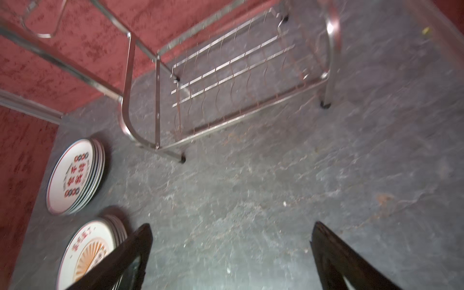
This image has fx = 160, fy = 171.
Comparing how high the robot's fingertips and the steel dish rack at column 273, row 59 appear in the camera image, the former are lower.
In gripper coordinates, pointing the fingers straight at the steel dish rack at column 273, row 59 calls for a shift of 0.095 m to the right and 0.079 m up.
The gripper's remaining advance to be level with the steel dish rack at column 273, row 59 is 0.341 m.
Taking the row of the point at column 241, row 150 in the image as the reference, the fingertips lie below it.
